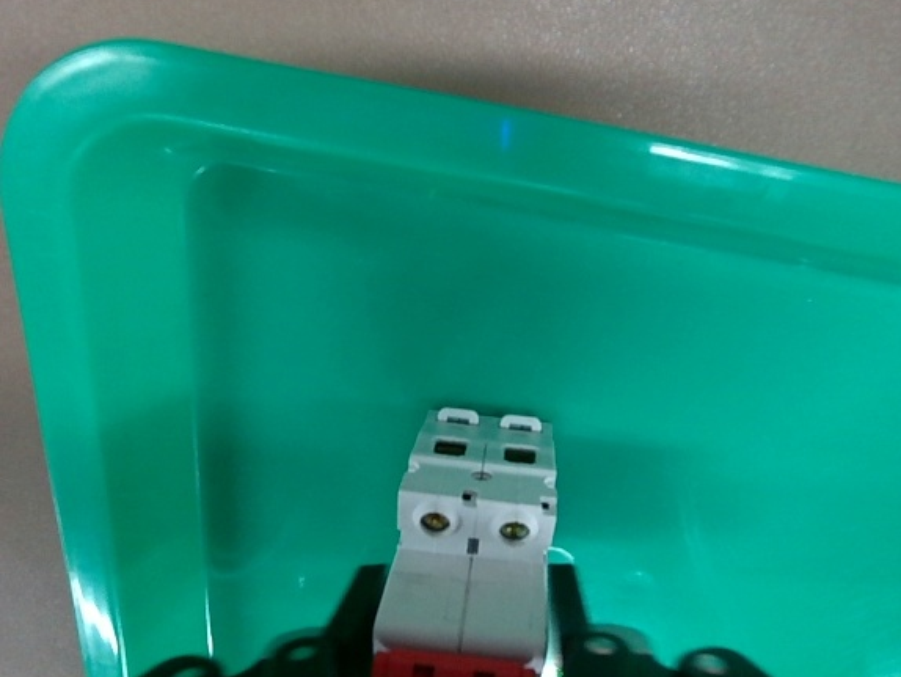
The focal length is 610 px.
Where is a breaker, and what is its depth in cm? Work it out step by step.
Location: (462, 616)
Edges: (389, 576), (545, 588)
Apparent span = sqrt((545 - 389)**2 + (588 - 576)**2) = 156 px
Real span ~ 3.4 cm
Depth = focal length * real span / apparent span = 610 * 3.4 / 156 = 13.3 cm
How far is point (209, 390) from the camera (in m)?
0.173
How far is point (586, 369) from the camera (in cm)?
16.7
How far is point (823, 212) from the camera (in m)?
0.118
